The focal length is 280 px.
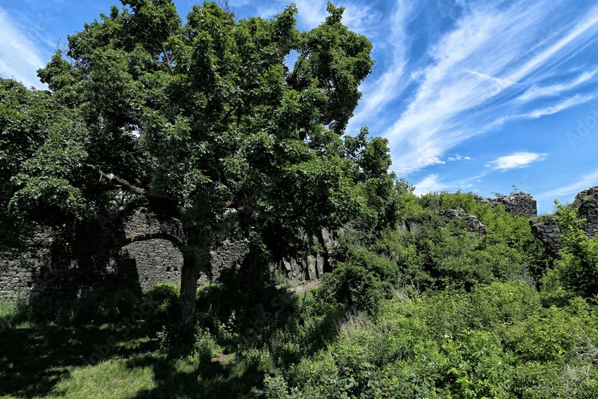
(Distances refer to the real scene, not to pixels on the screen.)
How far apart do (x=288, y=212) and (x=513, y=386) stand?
5.04 m

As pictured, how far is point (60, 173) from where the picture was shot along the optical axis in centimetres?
662

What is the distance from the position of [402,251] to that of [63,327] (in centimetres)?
1330

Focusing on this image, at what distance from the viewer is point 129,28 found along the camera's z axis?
10.2 meters

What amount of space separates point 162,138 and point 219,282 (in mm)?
9609

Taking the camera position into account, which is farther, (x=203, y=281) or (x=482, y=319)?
(x=203, y=281)

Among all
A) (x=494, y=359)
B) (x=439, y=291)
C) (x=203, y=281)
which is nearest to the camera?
(x=494, y=359)

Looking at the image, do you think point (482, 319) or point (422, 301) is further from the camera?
point (422, 301)

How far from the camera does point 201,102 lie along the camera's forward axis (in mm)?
7013

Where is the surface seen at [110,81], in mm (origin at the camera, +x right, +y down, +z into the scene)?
(-4785, -2979, 7560)

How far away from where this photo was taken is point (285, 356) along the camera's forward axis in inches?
310

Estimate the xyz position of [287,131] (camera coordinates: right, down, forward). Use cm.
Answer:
(-26, -162, 697)

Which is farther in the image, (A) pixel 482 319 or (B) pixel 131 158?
(B) pixel 131 158

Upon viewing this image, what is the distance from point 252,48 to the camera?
852cm

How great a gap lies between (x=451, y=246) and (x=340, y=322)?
237 inches

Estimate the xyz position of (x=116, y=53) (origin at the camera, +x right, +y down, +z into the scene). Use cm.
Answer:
(-517, -411, 845)

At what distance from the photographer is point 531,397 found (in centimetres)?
365

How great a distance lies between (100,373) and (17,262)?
7778mm

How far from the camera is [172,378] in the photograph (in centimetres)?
681

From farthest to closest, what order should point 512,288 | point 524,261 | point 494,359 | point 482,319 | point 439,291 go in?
point 524,261
point 439,291
point 512,288
point 482,319
point 494,359

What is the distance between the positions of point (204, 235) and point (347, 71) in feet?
23.9

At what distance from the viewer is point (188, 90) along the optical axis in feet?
23.8

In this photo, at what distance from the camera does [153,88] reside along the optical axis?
7.91m
